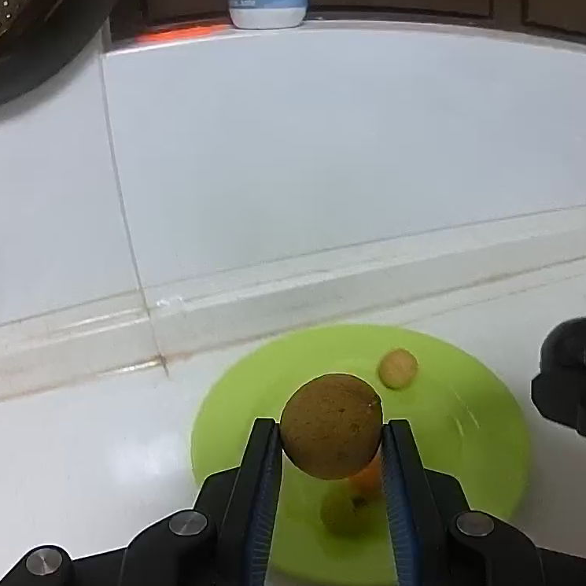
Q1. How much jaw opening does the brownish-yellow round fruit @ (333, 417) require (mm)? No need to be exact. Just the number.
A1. 24

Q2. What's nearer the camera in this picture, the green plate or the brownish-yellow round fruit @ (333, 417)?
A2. brownish-yellow round fruit

